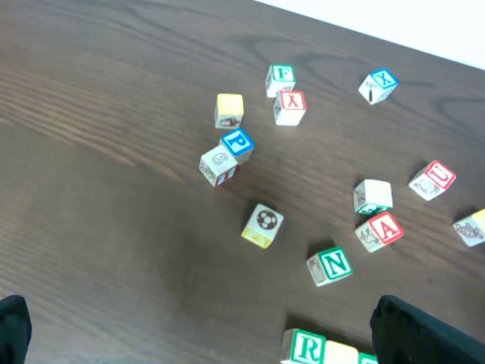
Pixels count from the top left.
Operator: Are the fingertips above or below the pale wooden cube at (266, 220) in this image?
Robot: Below
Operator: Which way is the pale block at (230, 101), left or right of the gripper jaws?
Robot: right
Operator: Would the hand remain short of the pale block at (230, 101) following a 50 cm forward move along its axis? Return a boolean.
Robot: False
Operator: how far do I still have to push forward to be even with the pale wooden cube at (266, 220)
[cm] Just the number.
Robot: 23.7
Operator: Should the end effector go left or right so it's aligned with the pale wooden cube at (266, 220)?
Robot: right
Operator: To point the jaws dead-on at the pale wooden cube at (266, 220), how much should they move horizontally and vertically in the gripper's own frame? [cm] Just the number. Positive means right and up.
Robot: (6.9, -10.9)
